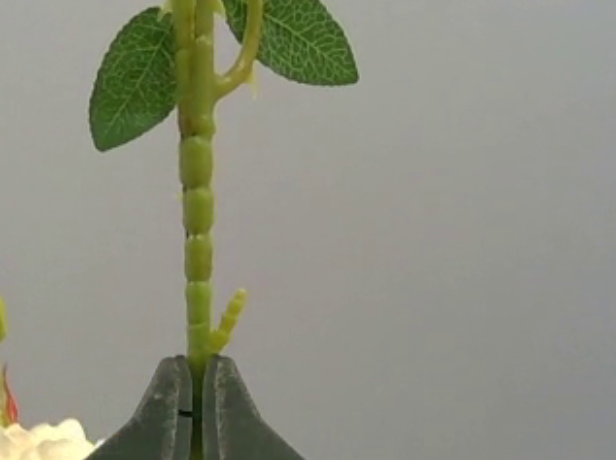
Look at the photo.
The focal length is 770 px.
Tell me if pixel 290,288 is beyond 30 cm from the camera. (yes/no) yes
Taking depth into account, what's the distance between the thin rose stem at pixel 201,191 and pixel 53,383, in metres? Looks like 0.439 m.
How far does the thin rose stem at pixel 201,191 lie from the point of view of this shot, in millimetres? 138 mm from the camera.
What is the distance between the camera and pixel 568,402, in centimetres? Estimated at 48.5 cm.
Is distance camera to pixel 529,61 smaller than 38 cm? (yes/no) no
